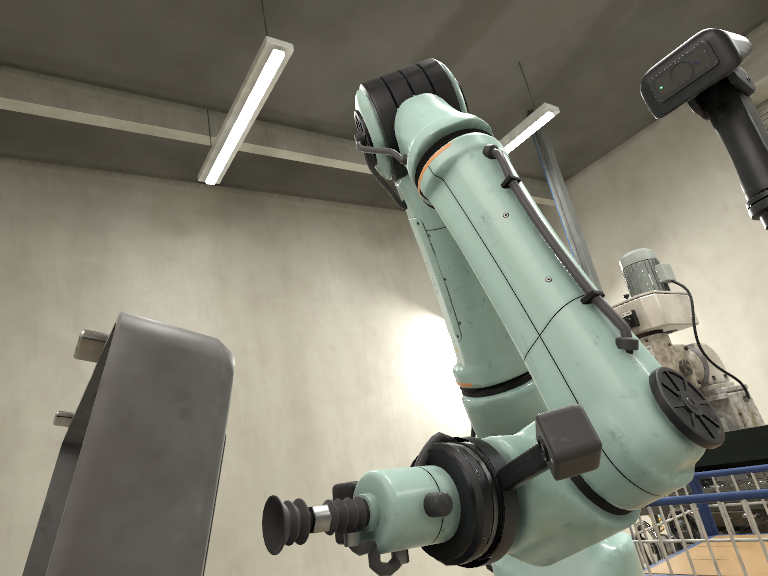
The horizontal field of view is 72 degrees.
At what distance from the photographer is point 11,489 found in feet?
9.718

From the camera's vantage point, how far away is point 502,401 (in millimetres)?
541

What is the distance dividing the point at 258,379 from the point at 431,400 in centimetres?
161.6

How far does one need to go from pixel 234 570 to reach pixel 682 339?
396.8cm

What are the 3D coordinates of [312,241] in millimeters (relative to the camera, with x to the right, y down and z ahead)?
(-639, -416, 4737)

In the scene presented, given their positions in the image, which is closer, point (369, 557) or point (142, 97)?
point (369, 557)

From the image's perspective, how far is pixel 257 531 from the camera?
11.702 feet

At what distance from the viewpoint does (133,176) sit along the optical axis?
4061 mm

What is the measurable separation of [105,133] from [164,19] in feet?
3.572

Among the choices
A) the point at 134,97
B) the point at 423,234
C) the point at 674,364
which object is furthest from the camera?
the point at 134,97

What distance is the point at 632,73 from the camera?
4099mm

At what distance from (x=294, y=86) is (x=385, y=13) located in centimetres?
78.0

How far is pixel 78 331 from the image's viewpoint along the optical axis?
3.448m

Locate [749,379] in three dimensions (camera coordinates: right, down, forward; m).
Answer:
(2.858, 0.716, 4.145)

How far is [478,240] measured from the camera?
38.5 cm

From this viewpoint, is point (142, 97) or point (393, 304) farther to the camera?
point (393, 304)

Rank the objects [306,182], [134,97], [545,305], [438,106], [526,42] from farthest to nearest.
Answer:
[306,182] > [526,42] > [134,97] > [438,106] > [545,305]

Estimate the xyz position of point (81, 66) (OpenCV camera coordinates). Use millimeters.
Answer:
(-1735, -1271, 3040)

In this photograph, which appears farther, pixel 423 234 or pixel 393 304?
pixel 393 304

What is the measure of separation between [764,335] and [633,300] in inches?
106.57

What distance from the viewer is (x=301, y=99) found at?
11.978ft

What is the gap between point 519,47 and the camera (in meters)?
3.590

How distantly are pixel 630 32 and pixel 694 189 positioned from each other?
157.8cm
